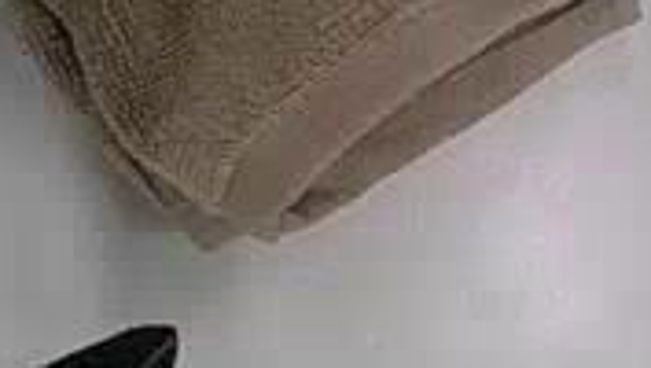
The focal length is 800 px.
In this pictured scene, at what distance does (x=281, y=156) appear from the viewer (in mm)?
201

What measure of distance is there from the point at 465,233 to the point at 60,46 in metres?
0.131

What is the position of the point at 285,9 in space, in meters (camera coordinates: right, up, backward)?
(-0.009, 0.043, -0.200)

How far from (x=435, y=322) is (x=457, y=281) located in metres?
0.015

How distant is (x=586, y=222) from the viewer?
27.5 cm

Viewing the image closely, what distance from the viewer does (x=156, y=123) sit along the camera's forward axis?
198 millimetres

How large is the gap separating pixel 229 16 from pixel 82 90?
1.52 inches

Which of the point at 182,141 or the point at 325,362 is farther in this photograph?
the point at 325,362

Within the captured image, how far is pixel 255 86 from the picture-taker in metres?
0.197

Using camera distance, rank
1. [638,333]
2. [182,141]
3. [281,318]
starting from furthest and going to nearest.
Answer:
[638,333] > [281,318] > [182,141]

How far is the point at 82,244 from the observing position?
0.729ft

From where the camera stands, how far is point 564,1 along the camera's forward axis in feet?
0.770

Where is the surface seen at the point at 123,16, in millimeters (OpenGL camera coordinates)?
(-47, 40, -200)

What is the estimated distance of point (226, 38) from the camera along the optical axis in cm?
20.0

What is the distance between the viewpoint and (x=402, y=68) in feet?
0.676

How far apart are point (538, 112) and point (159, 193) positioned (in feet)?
0.407

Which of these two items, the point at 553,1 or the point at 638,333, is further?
the point at 638,333

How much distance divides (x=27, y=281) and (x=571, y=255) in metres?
0.169

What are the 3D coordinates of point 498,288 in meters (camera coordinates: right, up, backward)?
(0.059, -0.036, -0.267)

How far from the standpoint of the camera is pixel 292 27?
19.9 centimetres

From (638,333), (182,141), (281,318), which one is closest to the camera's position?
(182,141)

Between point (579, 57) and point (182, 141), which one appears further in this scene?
point (579, 57)

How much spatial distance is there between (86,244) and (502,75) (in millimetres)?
122
